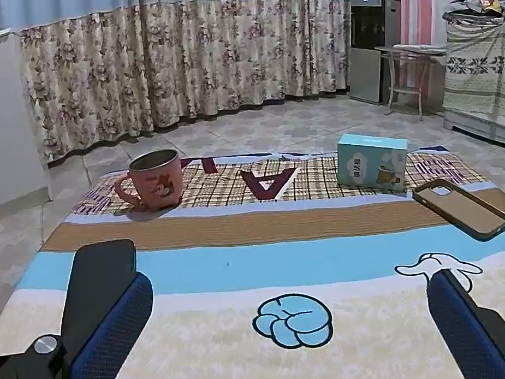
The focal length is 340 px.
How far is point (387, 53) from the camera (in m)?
2.676
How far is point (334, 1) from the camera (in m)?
2.831
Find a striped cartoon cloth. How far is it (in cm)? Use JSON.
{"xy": [234, 357], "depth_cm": 25.1}
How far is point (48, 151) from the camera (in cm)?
183.8
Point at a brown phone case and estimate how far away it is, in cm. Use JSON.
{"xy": [461, 207], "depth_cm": 44.4}
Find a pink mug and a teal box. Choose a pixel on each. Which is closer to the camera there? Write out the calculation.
Pink mug: at (155, 180), depth ≈ 44.6 cm
Teal box: at (372, 161), depth ≈ 50.5 cm
Compare the depths: 44.6 < 50.5
Closer to the camera: pink mug
